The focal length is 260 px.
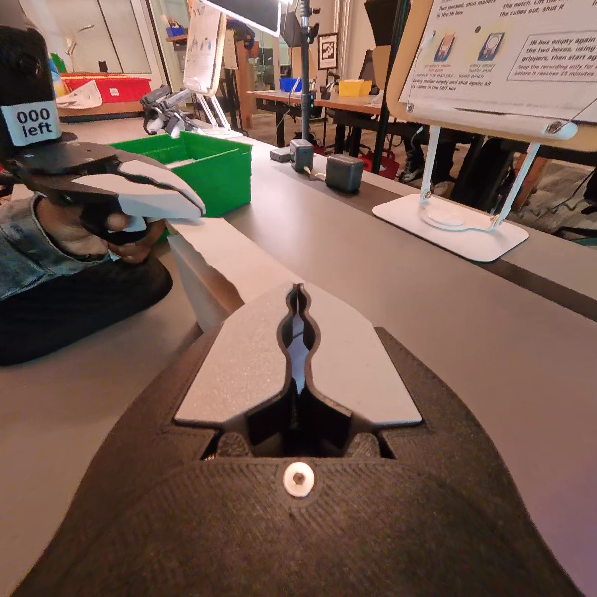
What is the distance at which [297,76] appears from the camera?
2.67 m

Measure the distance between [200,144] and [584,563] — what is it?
0.71 m

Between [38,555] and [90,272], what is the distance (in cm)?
28.2

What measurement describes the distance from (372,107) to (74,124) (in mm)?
1703

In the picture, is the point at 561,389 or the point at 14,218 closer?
the point at 561,389

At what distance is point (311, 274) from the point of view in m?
0.35

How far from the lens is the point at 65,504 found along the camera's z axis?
16.6 cm

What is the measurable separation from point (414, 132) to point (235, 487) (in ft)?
6.67

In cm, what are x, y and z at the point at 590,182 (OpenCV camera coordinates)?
(157.6, -62.4, 139.8)

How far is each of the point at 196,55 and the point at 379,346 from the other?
1377 millimetres

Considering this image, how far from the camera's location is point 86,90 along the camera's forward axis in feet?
4.55

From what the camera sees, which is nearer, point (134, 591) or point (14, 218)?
point (134, 591)

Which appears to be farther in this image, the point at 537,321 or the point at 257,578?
the point at 537,321

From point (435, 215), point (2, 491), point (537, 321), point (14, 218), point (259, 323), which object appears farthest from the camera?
point (435, 215)

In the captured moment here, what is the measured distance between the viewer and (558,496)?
0.560ft

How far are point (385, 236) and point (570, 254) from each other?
27.4 centimetres

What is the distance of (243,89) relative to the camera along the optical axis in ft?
13.19

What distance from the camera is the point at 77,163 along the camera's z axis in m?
0.21

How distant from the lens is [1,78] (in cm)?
17.7

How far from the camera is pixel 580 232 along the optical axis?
1707 mm

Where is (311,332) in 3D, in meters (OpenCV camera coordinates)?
(0.005, 0.013, 0.098)

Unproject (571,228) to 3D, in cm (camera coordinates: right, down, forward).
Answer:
(186.2, -47.0, 176.4)

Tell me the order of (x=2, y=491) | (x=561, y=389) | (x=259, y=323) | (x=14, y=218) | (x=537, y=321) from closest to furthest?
(x=259, y=323) → (x=2, y=491) → (x=561, y=389) → (x=14, y=218) → (x=537, y=321)
